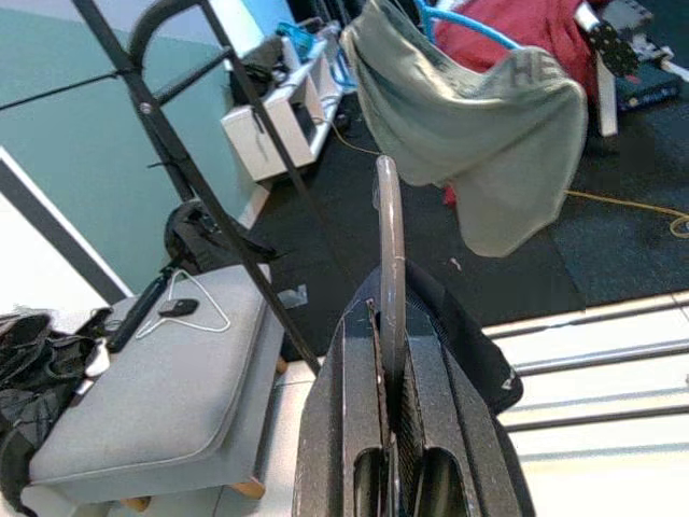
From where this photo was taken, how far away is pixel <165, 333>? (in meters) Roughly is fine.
Around 1.01 meters.
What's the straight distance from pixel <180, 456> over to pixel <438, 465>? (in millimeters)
Around 843 millimeters.
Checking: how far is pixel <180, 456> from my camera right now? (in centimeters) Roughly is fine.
Around 78 centimeters.
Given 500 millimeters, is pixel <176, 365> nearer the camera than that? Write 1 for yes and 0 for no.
0
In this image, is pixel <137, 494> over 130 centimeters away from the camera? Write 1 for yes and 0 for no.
0
